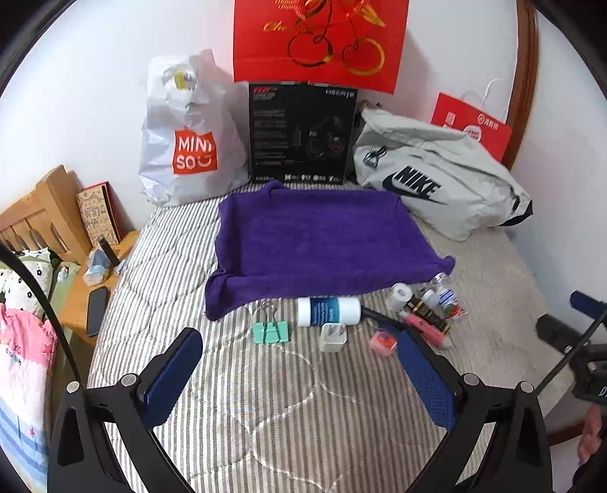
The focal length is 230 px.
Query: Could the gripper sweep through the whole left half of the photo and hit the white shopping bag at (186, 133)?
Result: yes
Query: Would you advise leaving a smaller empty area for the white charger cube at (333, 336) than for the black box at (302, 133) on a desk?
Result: yes
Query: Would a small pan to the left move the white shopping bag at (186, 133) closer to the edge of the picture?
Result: no
